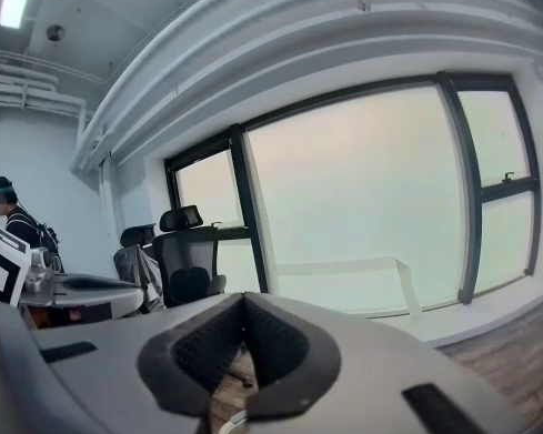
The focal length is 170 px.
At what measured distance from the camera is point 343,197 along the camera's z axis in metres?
1.162

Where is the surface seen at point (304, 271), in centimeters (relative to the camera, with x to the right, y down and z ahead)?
(27.4, 43.7, 132.9)

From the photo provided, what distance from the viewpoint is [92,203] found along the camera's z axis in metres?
1.380

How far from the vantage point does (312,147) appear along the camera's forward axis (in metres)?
1.178

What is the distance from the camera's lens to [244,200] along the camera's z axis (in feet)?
4.338

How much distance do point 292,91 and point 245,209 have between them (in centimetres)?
92.5

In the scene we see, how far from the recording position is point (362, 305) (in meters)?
1.203

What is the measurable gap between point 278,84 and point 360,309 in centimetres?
170.6

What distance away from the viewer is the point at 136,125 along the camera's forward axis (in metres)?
1.033

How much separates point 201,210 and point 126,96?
1.182 metres

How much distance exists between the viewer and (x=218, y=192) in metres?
1.480

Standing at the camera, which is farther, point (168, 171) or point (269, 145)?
point (168, 171)

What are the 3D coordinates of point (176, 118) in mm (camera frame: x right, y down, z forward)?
(-777, -838, 1121)

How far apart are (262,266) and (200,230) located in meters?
0.580

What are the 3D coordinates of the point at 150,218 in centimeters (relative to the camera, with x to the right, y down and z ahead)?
(-119.5, 2.0, 139.2)

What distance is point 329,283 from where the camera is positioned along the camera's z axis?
127.6 centimetres

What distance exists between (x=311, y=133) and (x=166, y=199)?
60.43 inches

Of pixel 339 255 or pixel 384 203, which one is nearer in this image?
pixel 384 203

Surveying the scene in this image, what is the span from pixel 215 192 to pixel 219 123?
24.33 inches

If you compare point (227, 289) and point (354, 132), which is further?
point (227, 289)

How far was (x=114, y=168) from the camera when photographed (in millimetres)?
1488
